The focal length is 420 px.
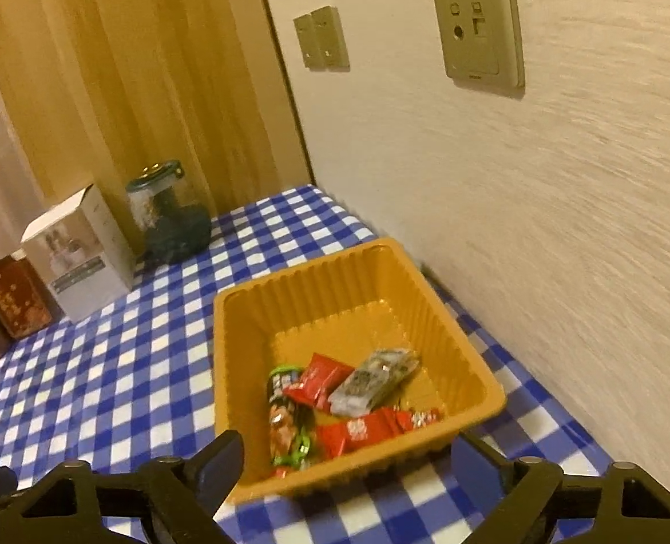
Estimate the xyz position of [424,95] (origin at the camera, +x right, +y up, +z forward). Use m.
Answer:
(0.080, 0.165, 0.366)

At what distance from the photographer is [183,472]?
88 mm

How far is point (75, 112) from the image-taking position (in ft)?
2.082

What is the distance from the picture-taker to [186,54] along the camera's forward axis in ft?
2.203

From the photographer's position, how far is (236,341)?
1.394ft

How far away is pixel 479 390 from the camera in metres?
0.294

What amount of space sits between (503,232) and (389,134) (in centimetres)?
19.9

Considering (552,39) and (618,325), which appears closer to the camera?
(552,39)

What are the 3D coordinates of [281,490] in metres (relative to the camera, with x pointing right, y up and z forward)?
(-0.036, -0.142, 0.254)

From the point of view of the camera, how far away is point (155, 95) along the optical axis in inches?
26.92

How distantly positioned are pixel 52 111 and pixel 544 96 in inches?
30.12

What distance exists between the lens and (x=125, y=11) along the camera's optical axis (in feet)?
1.933

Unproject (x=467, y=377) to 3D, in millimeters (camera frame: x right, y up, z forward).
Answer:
(102, -79, 311)

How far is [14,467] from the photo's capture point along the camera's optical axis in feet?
1.323

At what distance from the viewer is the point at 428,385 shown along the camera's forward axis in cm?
37.6

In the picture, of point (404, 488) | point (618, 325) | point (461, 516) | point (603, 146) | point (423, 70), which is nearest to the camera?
point (603, 146)

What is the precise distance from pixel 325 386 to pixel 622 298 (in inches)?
10.07

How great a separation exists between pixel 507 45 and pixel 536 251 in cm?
15.5

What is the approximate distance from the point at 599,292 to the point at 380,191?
35.8cm

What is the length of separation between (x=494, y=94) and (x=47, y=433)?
62.4 cm

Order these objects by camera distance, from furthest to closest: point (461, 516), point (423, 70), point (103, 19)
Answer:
1. point (103, 19)
2. point (423, 70)
3. point (461, 516)

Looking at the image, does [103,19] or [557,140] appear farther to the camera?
[103,19]

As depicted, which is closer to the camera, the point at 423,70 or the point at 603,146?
the point at 603,146
